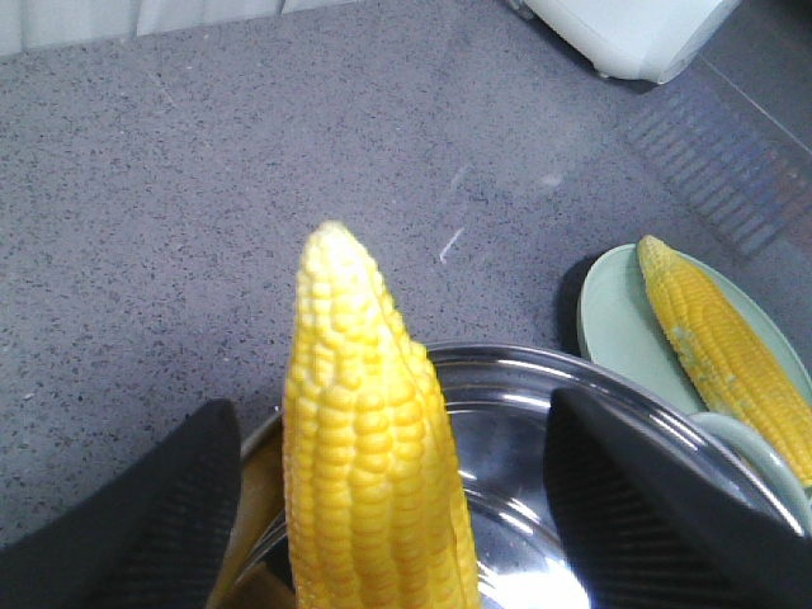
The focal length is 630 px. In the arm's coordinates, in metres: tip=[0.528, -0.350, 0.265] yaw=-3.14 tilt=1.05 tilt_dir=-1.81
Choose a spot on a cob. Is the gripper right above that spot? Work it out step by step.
Cob: at (369, 444)
Where the gripper would land: (352, 467)
Offset right in the image ≈ 0.002 m
Offset up in the image ≈ 0.004 m
Image right, in the arm's axes = (cos(yaw), sin(yaw)) = (cos(-3.14), sin(-3.14)) = (-1.000, -0.002)
Image up, in the arm's axes = (-sin(yaw), cos(yaw)) = (0.002, -1.000)
Move = offset right × image right + offset up × image up = 0.002 × (-1.000, -0.002) + 0.004 × (0.002, -1.000) = (-0.002, -0.004) m
Target = tip + move = (0.528, -0.350) + (-0.002, -0.004) = (0.526, -0.354) m
Length of the move = √((-0.002)² + (-0.004)²) = 0.004 m
Lined up (within 0.02 m)? 0.004 < 0.02, so yes
